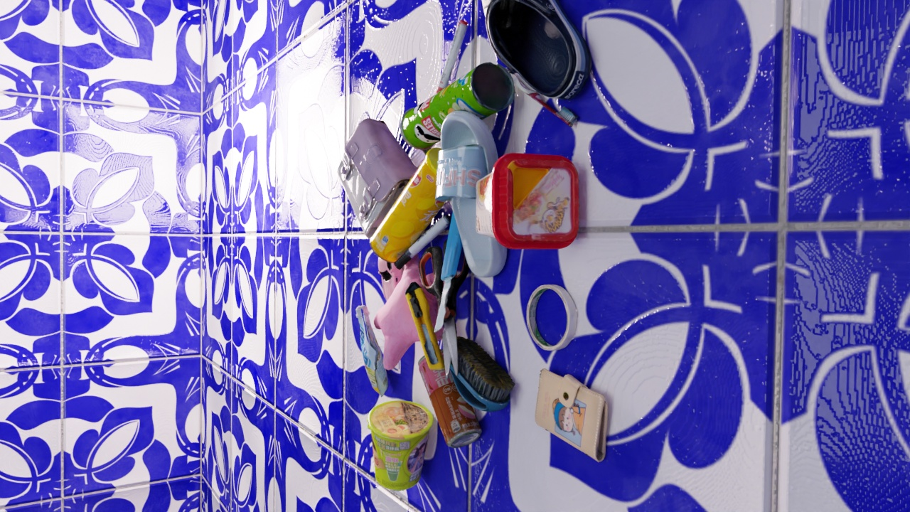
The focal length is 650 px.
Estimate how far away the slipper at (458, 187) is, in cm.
93.2
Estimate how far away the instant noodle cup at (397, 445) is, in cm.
112.4
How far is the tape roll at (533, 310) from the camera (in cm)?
85.1
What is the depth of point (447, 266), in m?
0.986
